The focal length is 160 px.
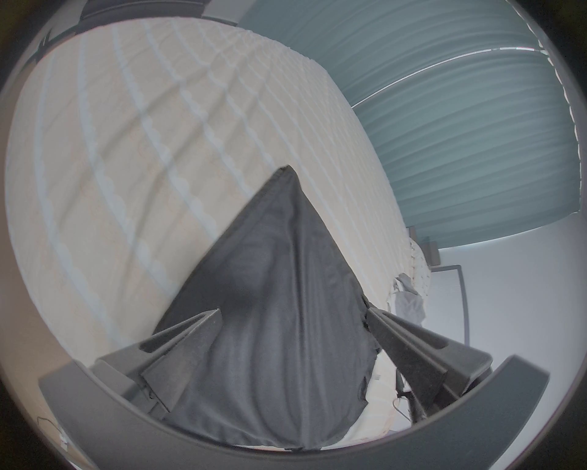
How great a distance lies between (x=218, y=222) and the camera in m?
0.181

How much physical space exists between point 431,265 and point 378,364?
1364 millimetres

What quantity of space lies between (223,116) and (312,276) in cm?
30.2

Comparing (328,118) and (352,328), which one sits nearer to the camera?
(352,328)

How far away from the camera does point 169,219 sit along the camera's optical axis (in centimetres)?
14.2

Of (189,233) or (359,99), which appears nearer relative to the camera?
(189,233)

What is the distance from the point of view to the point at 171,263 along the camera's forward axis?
137 millimetres

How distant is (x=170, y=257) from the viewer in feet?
0.453

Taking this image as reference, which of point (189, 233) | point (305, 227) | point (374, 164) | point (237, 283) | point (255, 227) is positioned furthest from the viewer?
point (374, 164)

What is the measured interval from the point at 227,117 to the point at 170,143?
10.8 cm

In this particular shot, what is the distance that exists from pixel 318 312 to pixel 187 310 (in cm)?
21.1

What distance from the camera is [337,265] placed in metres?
0.314

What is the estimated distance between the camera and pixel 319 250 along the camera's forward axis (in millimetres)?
283

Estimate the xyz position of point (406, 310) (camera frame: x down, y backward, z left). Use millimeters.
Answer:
(311, -529, -466)

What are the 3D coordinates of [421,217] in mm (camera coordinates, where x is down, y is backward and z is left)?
(-176, -1363, -1333)

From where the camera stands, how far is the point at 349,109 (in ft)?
2.640

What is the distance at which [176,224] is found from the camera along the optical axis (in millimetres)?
147

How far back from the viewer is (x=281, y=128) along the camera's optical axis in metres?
0.297

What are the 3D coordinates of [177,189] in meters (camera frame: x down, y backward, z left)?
(-0.051, -0.152, 0.130)

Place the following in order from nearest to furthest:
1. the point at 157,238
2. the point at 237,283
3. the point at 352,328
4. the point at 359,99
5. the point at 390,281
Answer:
the point at 157,238, the point at 237,283, the point at 352,328, the point at 390,281, the point at 359,99

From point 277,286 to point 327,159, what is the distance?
0.354m

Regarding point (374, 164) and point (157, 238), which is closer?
point (157, 238)

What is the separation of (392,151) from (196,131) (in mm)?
1535
